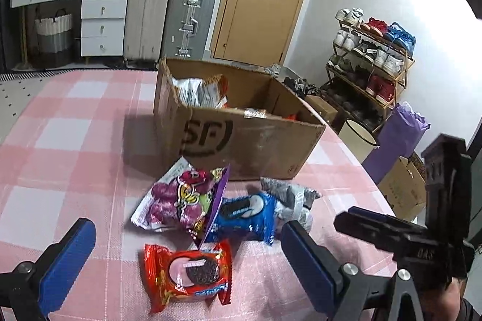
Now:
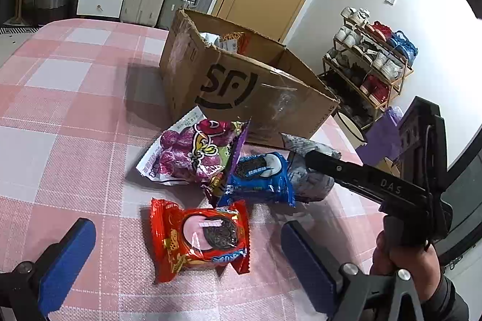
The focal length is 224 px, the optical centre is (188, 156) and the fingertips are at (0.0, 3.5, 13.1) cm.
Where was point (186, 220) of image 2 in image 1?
[172, 262]
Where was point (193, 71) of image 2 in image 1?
[172, 129]
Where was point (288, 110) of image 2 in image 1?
[272, 145]
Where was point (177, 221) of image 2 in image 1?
[165, 263]
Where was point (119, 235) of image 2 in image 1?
[120, 275]
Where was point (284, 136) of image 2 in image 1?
[262, 179]
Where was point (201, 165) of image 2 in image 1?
[184, 214]
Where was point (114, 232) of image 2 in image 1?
[116, 272]
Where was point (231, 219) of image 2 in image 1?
[214, 258]
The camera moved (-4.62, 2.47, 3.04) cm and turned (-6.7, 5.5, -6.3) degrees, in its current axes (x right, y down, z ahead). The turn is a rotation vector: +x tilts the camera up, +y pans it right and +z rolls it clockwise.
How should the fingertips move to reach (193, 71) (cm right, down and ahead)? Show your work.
Same point in image 1: (172, 129)
Lens distortion: small
Without the rotation = (172, 129) rotated by (6.7, -5.5, 6.3) degrees = (154, 99)
Shift in x = 154 − 193 = -39 px
Pixels from centre = 154 − 188 = -34 px
Depth = (focal length × move right − pixels from centre × move ahead) ÷ shift = (224 × (-4.62) − (-34) × 3.04) ÷ (-39) = (-1034.88 − (-103.36)) ÷ (-39) = -931.52 ÷ (-39) = 23.9 cm
Right of the camera ≈ 0.6 cm
Down from the camera ≈ -9.5 cm
Offset = (right, down, depth) − fingertips = (0.6, -9.5, 23.9) − (0.0, 3.5, 13.1) = (0.6, -13.0, 10.8) cm
Is that point where the fingertips would close? no
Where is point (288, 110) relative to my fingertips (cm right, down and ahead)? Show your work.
Same point in image 1: (272, 145)
Lens distortion: too large to triangulate
Depth ≈ 29.0 cm
Right of the camera ≈ 14.2 cm
Down from the camera ≈ -6.5 cm
Offset = (right, down, depth) − fingertips = (14.2, -6.5, 29.0) − (0.0, 3.5, 13.1) = (14.2, -10.0, 15.9) cm
Is that point where the fingertips would close? no
